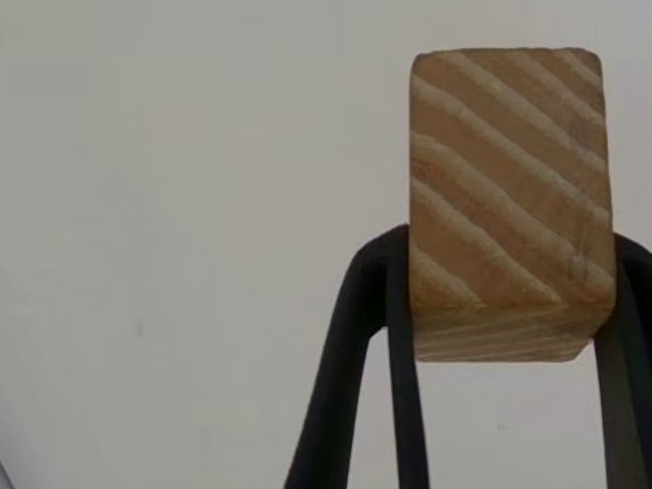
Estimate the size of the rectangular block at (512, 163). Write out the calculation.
True size ≈ 4.3 cm
Opposite edges: (512, 49), (512, 362)
Apparent size = 362 - 49 = 313 px
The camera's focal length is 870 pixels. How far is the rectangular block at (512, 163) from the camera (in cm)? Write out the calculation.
Depth = focal length * true size / apparent size = 870 * 4.3 / 313 = 12.0 cm
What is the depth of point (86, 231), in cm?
41.4
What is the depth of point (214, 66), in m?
0.334
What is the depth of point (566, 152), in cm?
11.1
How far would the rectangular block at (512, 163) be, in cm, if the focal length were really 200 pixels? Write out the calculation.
Depth = focal length * true size / apparent size = 200 * 4.3 / 313 = 2.7 cm
